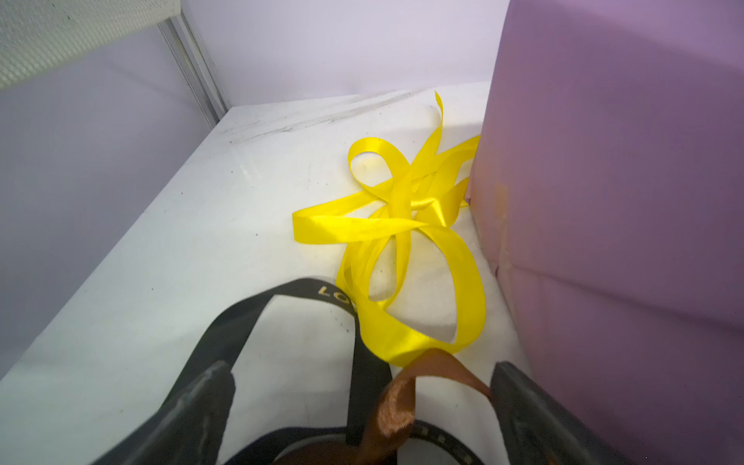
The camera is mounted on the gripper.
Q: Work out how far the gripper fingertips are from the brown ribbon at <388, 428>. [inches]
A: Distance is 1.5 in.
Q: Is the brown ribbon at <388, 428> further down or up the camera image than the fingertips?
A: In the camera image, the brown ribbon at <388, 428> appears further down.
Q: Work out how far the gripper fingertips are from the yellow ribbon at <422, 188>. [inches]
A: Distance is 6.7 in.
